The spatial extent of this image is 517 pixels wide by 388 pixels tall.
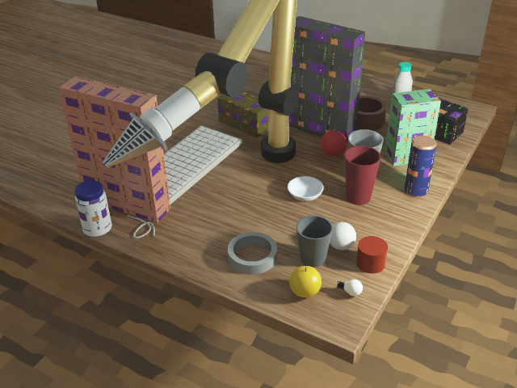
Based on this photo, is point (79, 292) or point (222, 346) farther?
point (79, 292)

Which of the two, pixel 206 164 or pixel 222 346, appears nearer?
pixel 206 164

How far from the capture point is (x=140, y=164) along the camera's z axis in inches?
51.00

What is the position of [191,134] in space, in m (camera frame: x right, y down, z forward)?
(-0.171, -0.151, 1.632)

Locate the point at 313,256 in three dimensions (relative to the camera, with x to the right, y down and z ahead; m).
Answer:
(0.107, 0.121, 1.242)

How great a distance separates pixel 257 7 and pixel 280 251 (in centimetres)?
47.9

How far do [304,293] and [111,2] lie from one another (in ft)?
7.819

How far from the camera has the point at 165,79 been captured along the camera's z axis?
1899mm

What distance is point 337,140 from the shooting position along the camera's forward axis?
1529 millimetres

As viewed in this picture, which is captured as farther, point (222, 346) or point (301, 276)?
point (222, 346)

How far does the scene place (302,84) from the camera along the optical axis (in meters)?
1.583

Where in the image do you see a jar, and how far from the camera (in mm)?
(93, 208), 1295 mm

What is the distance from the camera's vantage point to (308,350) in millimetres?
1917

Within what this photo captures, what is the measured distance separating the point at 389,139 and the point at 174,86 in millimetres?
674

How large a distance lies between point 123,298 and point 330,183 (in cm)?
93.7

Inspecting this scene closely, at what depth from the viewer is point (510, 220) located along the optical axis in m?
2.375

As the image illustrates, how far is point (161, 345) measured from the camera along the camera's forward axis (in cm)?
194.0

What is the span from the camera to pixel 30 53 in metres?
2.054
